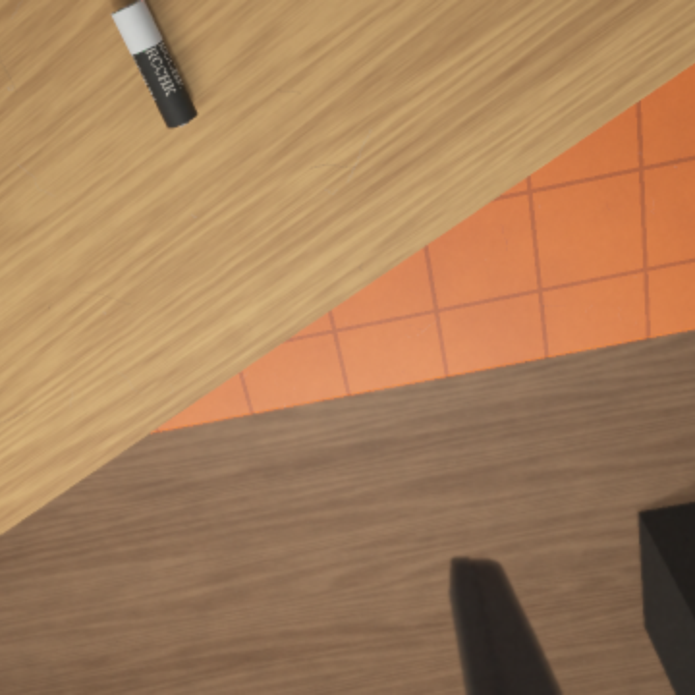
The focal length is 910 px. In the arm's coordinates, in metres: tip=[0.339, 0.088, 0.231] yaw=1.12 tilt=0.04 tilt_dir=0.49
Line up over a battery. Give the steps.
Battery: pixel (155, 64)
Going straight down, the gripper lands at: (268, 74)
Offset right in the image ≈ -0.045 m
Offset up in the image ≈ 0.008 m
Image right, in the arm's axes = (cos(yaw), sin(yaw)) = (cos(1.12), sin(1.12)) = (0.436, 0.900)
Image up, in the arm's axes = (-sin(yaw), cos(yaw)) = (-0.900, 0.436)
Move = offset right × image right + offset up × image up = -0.045 × (0.436, 0.900) + 0.008 × (-0.900, 0.436) = (-0.027, -0.037) m
Goal = tip + move = (0.339, 0.088) + (-0.027, -0.037) = (0.312, 0.051) m
Length of the move = √((-0.027)² + (-0.037)²) = 0.046 m
Lined up before moving (within 0.02 m)? 0.046 ≥ 0.02, so no
